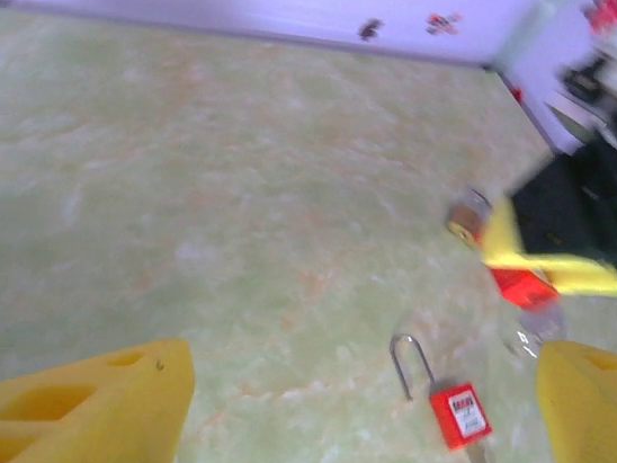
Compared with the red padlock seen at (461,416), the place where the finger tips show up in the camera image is higher.
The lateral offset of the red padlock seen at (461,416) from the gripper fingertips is 8.3 centimeters right.
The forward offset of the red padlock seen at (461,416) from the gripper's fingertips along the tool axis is 17.2 centimeters.
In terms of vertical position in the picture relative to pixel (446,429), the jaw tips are further up.
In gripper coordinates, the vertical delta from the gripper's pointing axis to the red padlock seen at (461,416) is 27.8 centimeters down.
